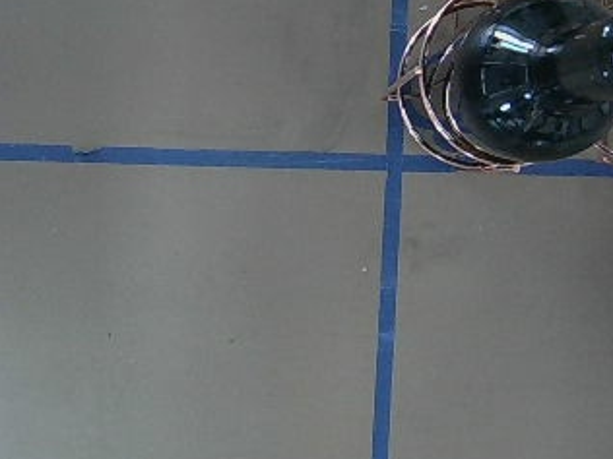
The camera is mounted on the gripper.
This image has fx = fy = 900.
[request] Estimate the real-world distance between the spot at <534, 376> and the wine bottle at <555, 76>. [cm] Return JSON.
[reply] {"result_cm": 25.5}
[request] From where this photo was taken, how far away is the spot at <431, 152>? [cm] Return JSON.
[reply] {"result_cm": 49.9}
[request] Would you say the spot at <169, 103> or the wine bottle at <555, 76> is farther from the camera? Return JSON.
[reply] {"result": "spot at <169, 103>"}
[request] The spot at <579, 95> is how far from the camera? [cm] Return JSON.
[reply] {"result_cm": 33.0}
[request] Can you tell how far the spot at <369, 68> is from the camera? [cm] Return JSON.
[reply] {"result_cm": 52.9}
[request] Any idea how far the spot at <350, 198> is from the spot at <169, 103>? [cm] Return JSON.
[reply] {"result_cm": 12.0}
